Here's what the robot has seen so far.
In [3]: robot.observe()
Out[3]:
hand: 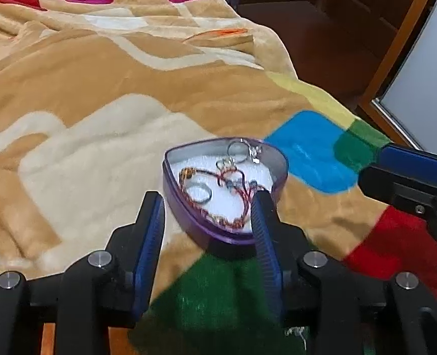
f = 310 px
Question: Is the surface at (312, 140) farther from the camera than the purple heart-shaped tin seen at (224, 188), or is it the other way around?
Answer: the surface at (312, 140)

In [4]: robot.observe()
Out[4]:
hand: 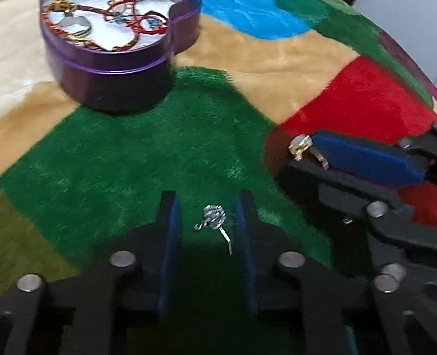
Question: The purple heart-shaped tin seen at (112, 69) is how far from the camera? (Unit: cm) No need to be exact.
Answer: approximately 12 cm

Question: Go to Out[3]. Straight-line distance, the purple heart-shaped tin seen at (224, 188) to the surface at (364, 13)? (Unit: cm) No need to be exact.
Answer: approximately 195 cm

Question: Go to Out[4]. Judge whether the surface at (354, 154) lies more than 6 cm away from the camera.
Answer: yes

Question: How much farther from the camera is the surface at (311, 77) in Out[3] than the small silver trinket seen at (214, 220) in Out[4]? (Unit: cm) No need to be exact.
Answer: 127 cm

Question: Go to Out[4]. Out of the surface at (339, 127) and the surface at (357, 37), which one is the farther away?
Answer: the surface at (357, 37)

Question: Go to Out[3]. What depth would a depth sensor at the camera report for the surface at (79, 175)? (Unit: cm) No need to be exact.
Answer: approximately 25 cm

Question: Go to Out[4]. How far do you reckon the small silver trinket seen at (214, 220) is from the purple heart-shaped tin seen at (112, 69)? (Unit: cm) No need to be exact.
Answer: approximately 8 cm

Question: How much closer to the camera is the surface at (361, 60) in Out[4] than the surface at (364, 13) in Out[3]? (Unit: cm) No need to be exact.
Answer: 142 cm

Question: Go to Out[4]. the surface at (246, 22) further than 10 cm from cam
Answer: yes

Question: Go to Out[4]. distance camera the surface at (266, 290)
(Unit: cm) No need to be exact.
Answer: approximately 8 cm

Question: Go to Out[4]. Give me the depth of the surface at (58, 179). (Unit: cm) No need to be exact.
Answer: approximately 13 cm

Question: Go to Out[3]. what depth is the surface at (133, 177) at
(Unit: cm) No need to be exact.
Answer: approximately 26 cm

